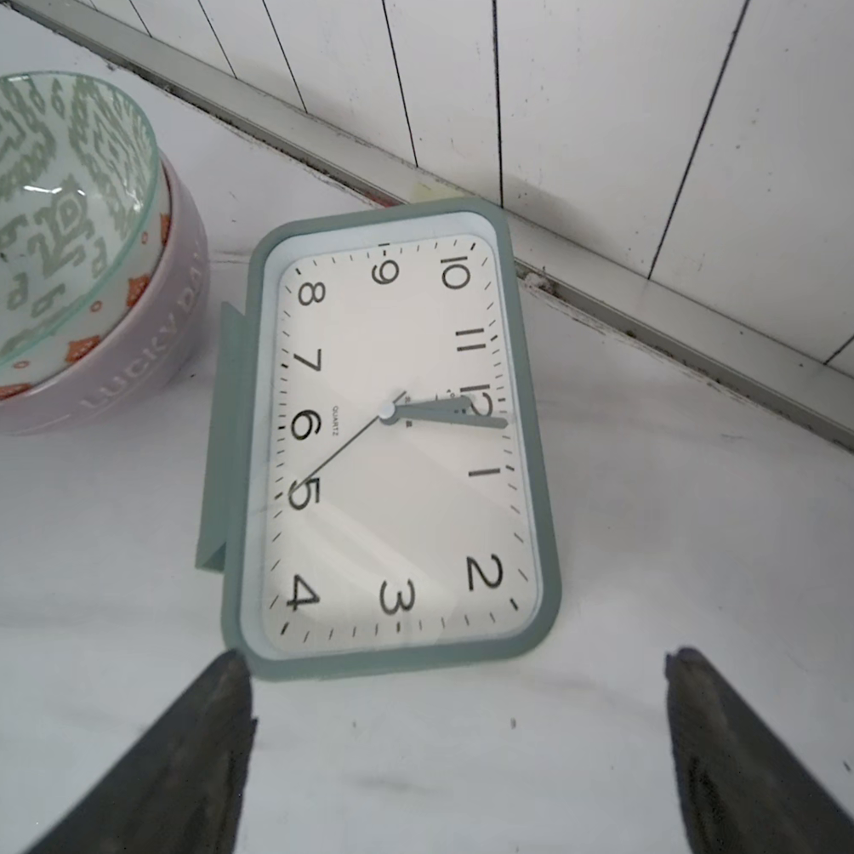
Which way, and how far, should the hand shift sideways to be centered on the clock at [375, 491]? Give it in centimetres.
left: 2.9
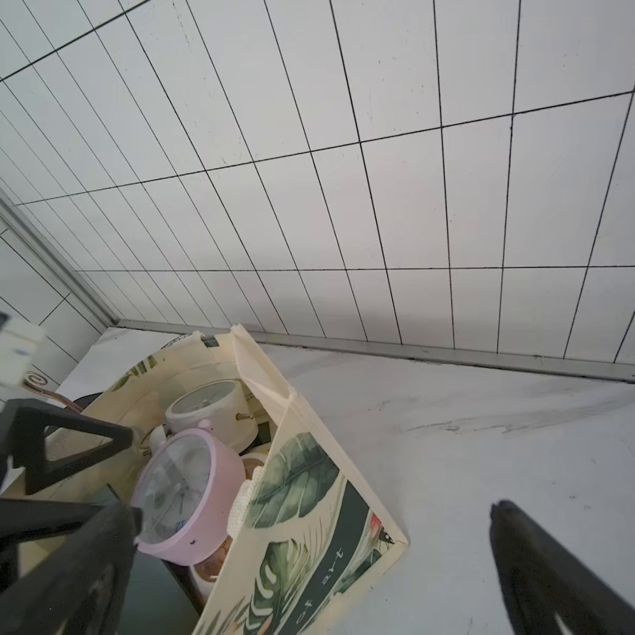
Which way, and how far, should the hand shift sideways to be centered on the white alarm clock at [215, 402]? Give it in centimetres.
left: 9.3
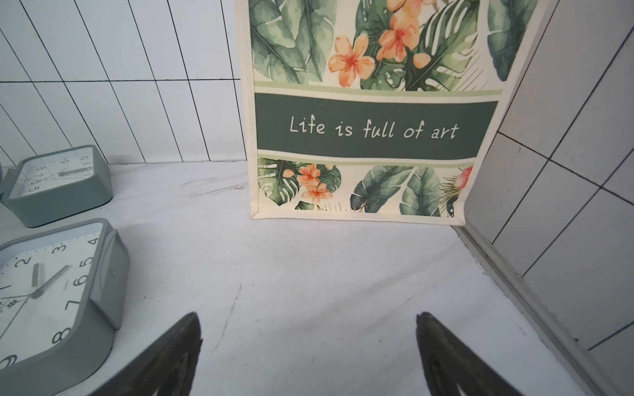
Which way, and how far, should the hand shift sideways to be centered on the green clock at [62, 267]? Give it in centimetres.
left: 23.8
